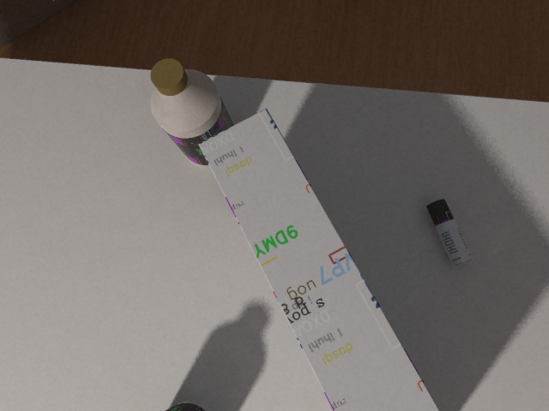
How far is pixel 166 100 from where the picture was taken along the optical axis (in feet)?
1.332

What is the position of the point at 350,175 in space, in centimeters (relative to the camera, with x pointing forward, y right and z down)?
(51.0, 8.9, -3.5)

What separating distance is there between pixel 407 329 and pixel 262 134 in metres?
0.276

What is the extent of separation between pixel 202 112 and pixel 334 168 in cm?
17.4

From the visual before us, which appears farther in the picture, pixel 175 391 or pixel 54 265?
pixel 54 265

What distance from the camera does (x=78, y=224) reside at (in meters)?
0.533

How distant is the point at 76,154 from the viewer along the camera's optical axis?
0.558 m

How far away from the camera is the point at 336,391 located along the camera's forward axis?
268mm

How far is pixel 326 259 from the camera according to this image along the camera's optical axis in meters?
0.289

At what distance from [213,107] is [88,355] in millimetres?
308

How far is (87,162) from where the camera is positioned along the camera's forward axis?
1.815ft

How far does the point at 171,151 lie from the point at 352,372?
0.367 meters

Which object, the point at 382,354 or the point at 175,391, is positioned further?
the point at 175,391

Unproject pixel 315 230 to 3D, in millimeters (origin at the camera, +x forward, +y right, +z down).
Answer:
(295, 27, 17)

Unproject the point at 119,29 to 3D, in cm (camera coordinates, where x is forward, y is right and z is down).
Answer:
(142.1, -49.9, -56.8)

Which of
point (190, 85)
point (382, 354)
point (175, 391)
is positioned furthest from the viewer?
point (175, 391)

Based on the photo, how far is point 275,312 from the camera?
1.575ft

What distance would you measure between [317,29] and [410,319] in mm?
1097

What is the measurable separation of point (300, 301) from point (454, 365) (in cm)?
25.4

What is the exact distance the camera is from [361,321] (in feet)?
0.907

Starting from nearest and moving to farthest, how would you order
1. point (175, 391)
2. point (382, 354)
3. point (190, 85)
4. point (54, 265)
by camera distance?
point (382, 354) → point (190, 85) → point (175, 391) → point (54, 265)

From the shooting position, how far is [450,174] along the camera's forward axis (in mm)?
497
